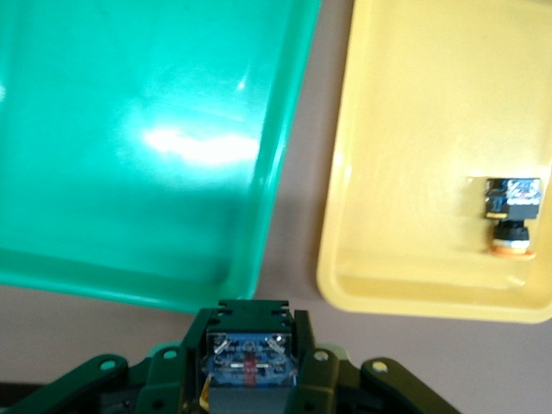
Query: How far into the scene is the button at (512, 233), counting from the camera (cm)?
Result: 31.5
